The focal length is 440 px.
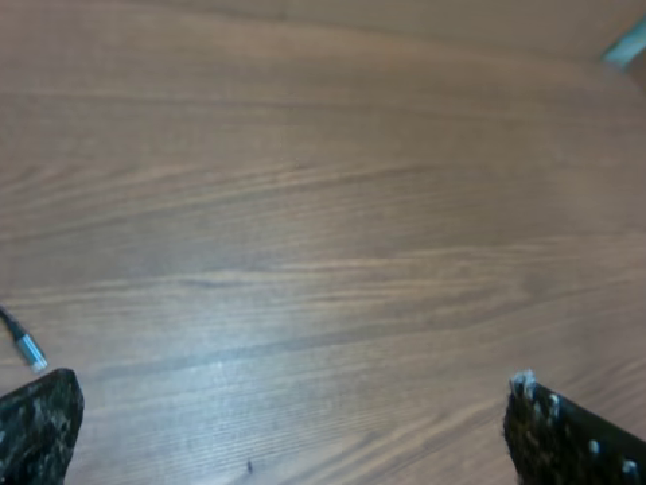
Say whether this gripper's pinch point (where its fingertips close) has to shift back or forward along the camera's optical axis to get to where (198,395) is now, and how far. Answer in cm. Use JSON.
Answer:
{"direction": "forward", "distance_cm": 24.3}

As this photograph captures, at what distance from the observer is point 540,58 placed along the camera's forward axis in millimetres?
819

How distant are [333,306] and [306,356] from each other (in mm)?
57

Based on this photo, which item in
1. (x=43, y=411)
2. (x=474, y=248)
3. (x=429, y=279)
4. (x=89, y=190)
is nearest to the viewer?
(x=43, y=411)

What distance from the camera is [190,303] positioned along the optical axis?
1.216 feet

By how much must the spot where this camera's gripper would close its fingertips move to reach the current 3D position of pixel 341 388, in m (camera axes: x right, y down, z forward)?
(0.021, 0.093, 0.287)

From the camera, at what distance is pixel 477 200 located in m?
0.564

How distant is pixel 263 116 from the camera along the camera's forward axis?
0.508 m

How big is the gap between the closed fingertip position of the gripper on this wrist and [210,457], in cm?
27.0

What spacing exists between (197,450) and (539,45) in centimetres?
86.5

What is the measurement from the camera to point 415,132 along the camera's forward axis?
587 millimetres

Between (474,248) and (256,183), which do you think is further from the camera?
(474,248)

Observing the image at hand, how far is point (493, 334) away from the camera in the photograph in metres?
0.470

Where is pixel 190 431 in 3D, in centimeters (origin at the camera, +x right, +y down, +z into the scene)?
(-10.0, 14.3, 32.4)

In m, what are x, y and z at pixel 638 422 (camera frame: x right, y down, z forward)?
(0.337, 0.192, 0.481)

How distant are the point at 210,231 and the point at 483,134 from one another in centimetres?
43.4

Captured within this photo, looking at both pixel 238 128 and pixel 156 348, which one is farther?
pixel 238 128

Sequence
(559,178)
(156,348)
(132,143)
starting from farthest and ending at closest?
(559,178)
(132,143)
(156,348)

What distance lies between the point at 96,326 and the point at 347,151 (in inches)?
13.10

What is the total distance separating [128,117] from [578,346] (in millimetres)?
549

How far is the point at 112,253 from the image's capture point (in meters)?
0.367

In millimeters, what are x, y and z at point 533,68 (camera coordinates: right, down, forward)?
(373, -310, 792)

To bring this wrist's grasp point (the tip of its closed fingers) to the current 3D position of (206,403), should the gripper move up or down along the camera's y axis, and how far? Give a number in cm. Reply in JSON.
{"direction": "down", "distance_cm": 9.2}

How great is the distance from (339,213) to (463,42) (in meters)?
0.469

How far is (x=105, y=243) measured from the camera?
0.370 meters

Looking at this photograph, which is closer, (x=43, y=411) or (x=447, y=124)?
(x=43, y=411)

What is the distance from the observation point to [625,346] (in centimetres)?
52.8
